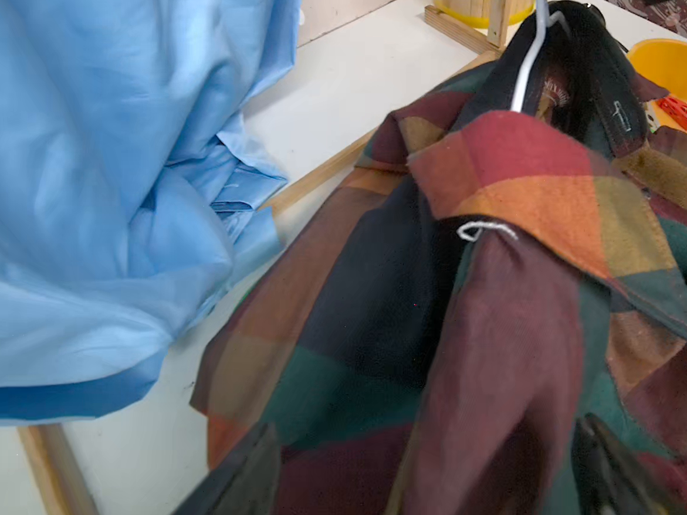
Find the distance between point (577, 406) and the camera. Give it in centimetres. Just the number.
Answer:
13.1
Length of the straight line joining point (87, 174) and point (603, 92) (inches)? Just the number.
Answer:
10.2
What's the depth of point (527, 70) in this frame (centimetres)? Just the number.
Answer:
16.2
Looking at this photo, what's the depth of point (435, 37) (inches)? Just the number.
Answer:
21.8
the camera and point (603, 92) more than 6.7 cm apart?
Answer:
yes
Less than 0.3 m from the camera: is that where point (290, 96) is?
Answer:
no
